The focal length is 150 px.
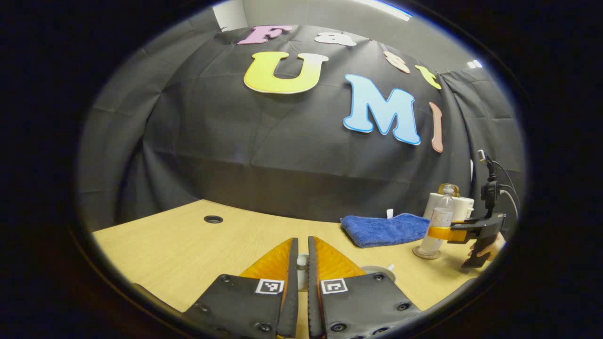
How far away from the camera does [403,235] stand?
345mm

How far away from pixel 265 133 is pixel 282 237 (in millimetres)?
381

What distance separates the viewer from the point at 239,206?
1.683ft

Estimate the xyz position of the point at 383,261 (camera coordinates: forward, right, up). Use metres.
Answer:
(0.248, 0.186, -0.228)

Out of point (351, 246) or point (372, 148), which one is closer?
point (351, 246)

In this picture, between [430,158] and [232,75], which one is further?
[430,158]

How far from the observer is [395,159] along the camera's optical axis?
51.5cm

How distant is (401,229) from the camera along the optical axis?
0.39m

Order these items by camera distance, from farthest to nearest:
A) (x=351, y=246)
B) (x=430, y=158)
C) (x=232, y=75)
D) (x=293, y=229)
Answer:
(x=430, y=158)
(x=232, y=75)
(x=293, y=229)
(x=351, y=246)

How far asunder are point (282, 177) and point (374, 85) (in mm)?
613

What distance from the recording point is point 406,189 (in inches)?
20.43

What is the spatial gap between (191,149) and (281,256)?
576 mm

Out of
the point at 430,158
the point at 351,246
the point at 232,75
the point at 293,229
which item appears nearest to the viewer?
the point at 351,246

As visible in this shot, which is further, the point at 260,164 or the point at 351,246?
the point at 260,164

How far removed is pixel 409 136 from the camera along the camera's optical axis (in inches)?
20.00

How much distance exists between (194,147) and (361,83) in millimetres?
763

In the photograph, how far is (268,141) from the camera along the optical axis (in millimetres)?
501

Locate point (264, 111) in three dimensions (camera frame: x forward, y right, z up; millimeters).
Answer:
(498, -133, 256)

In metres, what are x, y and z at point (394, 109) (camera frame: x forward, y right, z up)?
(0.511, 0.405, 0.314)

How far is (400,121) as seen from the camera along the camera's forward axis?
1.670 ft

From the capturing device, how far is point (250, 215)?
47.1 cm

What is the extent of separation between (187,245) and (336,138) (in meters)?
0.56

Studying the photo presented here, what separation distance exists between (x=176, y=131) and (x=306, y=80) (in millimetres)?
586
